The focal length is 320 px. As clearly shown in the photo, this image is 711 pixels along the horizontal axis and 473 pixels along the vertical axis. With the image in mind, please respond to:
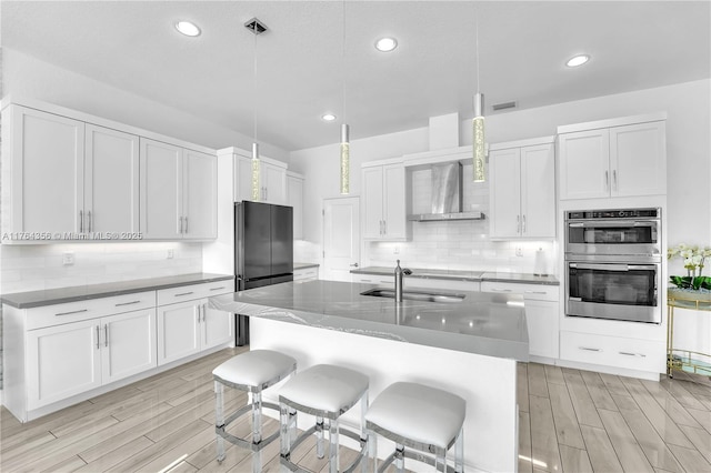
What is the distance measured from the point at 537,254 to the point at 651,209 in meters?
1.17

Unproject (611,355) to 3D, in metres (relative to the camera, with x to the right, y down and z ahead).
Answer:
(2.53, 1.18, 3.15)

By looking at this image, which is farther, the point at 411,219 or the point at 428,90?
the point at 411,219

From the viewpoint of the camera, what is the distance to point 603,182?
321 centimetres

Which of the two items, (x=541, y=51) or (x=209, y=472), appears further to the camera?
(x=541, y=51)

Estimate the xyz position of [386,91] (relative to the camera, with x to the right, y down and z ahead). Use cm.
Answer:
(33, -159, 349)

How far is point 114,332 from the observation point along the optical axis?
285 cm

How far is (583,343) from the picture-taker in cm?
327

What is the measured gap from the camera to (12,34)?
8.21 feet

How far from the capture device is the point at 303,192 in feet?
18.7

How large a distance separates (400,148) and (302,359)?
357 cm

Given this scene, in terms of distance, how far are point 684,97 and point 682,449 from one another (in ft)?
11.1

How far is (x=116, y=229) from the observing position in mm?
3098

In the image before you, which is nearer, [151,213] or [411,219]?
[151,213]

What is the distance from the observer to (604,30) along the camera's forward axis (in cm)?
249

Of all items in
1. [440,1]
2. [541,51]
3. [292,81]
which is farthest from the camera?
[292,81]

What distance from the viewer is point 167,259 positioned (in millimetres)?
3873

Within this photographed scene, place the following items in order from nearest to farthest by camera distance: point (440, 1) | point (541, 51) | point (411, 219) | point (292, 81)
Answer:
point (440, 1) < point (541, 51) < point (292, 81) < point (411, 219)

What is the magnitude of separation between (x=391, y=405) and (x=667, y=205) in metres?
3.64

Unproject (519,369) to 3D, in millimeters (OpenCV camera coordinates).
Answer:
(1706, 1382, 3324)

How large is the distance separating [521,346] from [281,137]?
4.65 meters

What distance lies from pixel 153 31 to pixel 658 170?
4551 millimetres

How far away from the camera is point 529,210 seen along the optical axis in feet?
12.1
